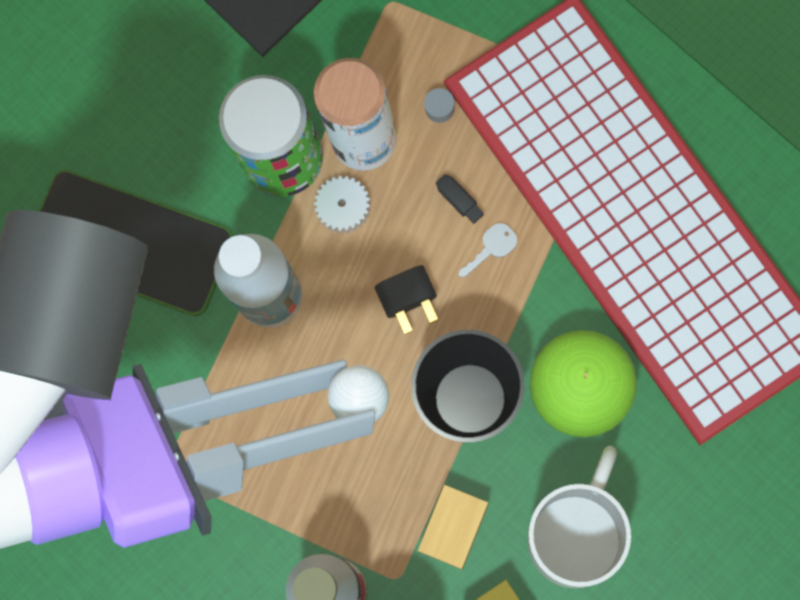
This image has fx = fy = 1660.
Tell me the distance from the viewpoint to the plug near column 459, row 198. Round it. Reply in plain English.
Looking through the camera, the plug near column 459, row 198 is about 4 feet away.
Estimate depth: the bottle near column 258, row 280. Round it. Reply in plain English.
The distance from the camera to the bottle near column 258, row 280 is 4 feet.
Please report the distance between the lens and the cup near column 467, row 385. Round it. Reply in plain English.
The cup near column 467, row 385 appears at a camera distance of 4 feet.
For this image, determine the depth of the surface at column 626, row 268. Round it. Reply in plain English.
In this image, the depth of the surface at column 626, row 268 is roughly 4 feet.
